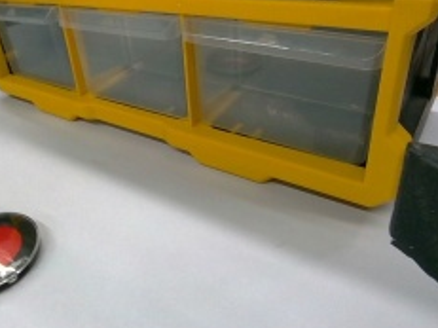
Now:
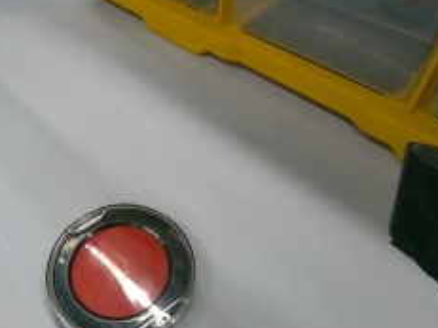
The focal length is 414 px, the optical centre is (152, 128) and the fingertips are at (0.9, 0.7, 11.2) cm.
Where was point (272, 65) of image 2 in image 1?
[114, 115]
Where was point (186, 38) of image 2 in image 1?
[61, 110]
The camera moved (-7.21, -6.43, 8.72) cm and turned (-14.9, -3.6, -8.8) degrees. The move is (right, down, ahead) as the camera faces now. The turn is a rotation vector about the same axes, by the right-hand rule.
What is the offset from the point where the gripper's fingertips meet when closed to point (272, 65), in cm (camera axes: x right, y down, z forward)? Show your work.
Same point in image 1: (114, 115)
Lens distortion: small
Corrected for the turn = (114, 115) rotated by (14.9, 3.6, 8.8) degrees = (150, 0)
Disparity in x = 150 - 272 = -122 px
Pixels from centre = 150 - 152 = -2 px
Depth = (focal length × move right - pixels from centre × move ahead) / disparity = (414 × (-7.21) - (-2) × 8.72) / (-122) = (-2984.94 - (-17.44)) / (-122) = -2967.5 / (-122) = 24.3 cm
Right of the camera = (x - centre x) × depth / focal length = (272 - 152) × 24.3 / 414 = 7.0 cm
Down from the camera = (y - centre y) × depth / focal length = (65 - 128) × 24.3 / 414 = -3.7 cm
From the fingertips = (right, down, depth) - fingertips = (7.0, -3.7, 24.3) - (0.9, 0.7, 11.2) = (6.1, -4.4, 13.1) cm
Is that point where the fingertips would close? no
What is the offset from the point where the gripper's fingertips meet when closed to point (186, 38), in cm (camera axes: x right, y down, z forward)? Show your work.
Same point in image 1: (61, 110)
Lens distortion: small
Corrected for the turn = (61, 110) rotated by (14.9, 3.6, 8.8) degrees = (97, -13)
Disparity in x = 97 - 186 = -89 px
Pixels from centre = 97 - 152 = -55 px
Depth = (focal length × move right - pixels from centre × move ahead) / disparity = (414 × (-7.21) - (-55) × 8.72) / (-89) = (-2984.94 - (-479.6)) / (-89) = -2505.34 / (-89) = 28.1 cm
Right of the camera = (x - centre x) × depth / focal length = (186 - 152) × 28.1 / 414 = 2.3 cm
Down from the camera = (y - centre y) × depth / focal length = (38 - 128) × 28.1 / 414 = -6.1 cm
From the fingertips = (right, down, depth) - fingertips = (2.3, -6.1, 28.1) - (0.9, 0.7, 11.2) = (1.4, -6.8, 16.9) cm
Is that point where the fingertips would close? no
